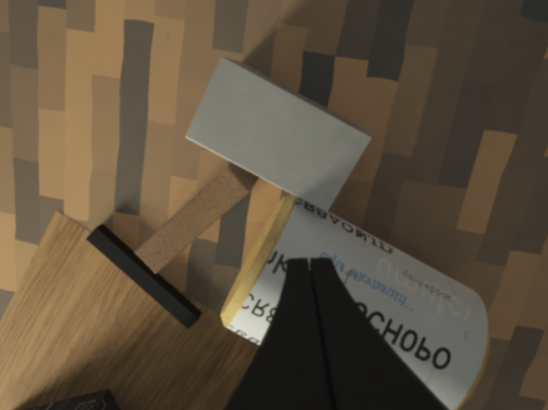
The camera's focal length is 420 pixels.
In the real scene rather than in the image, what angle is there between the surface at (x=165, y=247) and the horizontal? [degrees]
0°

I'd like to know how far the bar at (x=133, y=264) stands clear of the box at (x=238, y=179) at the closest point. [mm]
22 mm

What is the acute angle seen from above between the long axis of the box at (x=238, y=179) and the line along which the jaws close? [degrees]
41°

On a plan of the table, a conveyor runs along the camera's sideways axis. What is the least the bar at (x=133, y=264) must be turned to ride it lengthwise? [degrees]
44°

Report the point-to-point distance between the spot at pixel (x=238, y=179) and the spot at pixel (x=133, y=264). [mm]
97 mm

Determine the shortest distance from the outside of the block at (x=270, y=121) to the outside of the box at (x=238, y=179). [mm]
6 mm

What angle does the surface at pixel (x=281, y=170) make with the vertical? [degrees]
90°

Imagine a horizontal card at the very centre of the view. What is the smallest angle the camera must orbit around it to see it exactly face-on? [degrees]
17°

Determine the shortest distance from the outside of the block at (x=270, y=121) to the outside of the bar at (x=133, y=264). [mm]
92 mm

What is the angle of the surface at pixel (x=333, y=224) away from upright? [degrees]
12°

